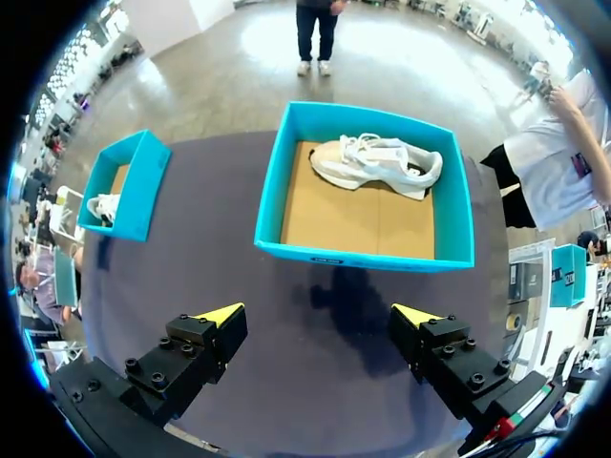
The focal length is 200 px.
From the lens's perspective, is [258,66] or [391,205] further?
[258,66]

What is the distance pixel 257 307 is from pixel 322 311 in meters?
0.138

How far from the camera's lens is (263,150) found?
474 millimetres

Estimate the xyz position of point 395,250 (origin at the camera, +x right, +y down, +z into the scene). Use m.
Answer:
(0.167, 0.035, 0.414)

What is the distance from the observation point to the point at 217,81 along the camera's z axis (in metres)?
1.634

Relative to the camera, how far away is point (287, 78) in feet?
5.154

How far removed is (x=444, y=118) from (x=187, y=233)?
2.236m

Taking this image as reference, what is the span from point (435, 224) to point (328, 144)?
308mm

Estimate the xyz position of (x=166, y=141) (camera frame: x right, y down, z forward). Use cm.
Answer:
(-154.3, -94.3, 143.7)

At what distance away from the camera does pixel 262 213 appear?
0.289 metres

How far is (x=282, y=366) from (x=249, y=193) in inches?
15.96

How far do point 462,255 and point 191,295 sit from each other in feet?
1.945

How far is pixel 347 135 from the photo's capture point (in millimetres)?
425

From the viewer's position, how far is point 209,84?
163.0cm

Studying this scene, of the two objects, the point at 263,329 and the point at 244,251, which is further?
the point at 244,251

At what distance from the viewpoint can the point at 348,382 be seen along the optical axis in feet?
1.174

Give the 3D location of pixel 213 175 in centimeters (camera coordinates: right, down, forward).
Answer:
(-27.8, -15.7, 46.1)

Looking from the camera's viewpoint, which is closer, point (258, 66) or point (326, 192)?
point (326, 192)

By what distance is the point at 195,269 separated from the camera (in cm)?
41.0

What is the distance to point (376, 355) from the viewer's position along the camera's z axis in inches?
14.62

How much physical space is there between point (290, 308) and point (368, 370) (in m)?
0.227
